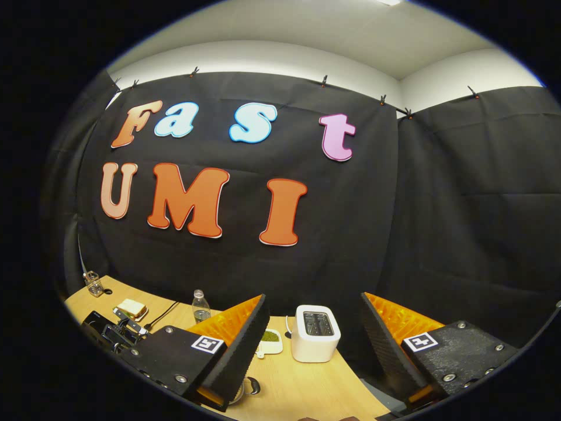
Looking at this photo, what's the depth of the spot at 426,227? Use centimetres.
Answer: Approximately 61.4 cm.
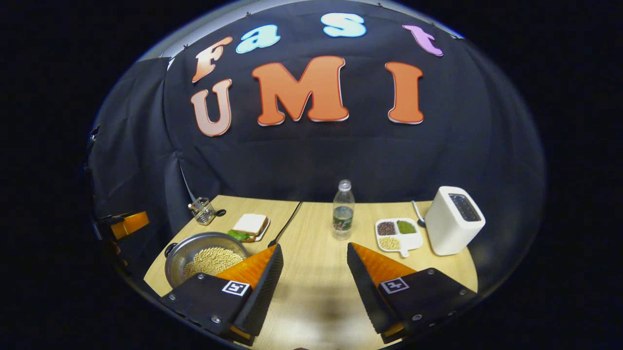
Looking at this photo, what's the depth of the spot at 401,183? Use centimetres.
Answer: Approximately 58.8 cm.
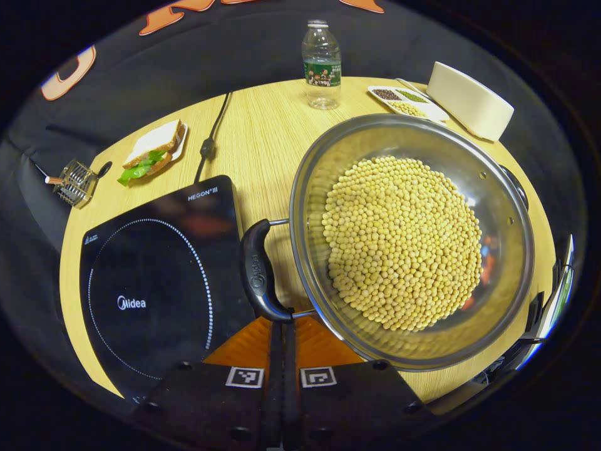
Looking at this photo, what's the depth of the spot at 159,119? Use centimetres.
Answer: Approximately 36.3 cm.
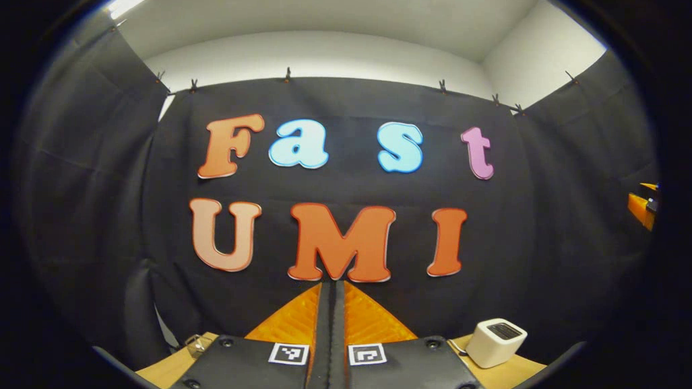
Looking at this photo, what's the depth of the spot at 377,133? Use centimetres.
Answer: Approximately 58.2 cm.
